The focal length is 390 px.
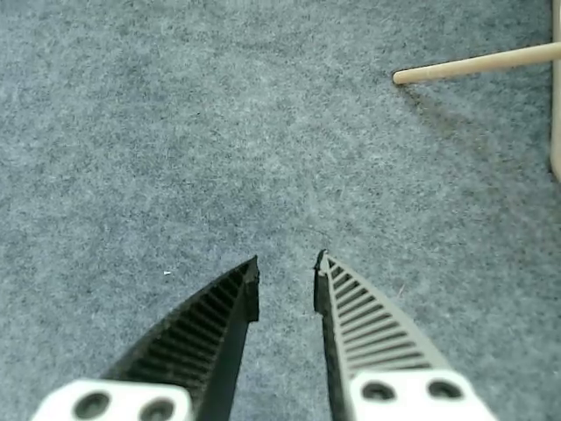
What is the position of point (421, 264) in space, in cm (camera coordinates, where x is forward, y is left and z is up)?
(16.0, -5.7, -2.1)

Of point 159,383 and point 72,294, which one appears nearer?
point 159,383

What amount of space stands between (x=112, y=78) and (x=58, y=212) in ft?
0.24

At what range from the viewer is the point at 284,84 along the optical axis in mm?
189

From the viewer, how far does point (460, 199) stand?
16.2 cm

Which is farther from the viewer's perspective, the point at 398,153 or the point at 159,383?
the point at 398,153

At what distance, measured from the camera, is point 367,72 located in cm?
18.2

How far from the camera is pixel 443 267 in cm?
15.8

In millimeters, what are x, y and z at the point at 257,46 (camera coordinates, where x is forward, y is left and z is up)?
(196, 11, 82)

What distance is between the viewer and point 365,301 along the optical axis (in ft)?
0.34

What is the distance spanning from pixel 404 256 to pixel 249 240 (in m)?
0.07

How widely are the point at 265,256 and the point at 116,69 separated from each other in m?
0.13

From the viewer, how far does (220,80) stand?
0.642 feet

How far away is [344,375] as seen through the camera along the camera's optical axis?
81mm

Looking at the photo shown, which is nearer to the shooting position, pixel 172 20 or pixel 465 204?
pixel 465 204

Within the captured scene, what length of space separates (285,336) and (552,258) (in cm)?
10.8

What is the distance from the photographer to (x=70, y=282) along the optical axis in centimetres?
18.5

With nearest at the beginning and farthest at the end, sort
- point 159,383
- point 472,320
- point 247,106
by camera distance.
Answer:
point 159,383, point 472,320, point 247,106

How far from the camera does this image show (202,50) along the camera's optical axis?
20.2 cm

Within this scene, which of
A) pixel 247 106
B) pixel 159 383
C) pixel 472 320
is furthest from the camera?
pixel 247 106

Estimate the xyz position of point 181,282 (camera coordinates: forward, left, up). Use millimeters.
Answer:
(176, 44, -32)

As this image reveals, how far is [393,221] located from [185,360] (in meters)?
0.11
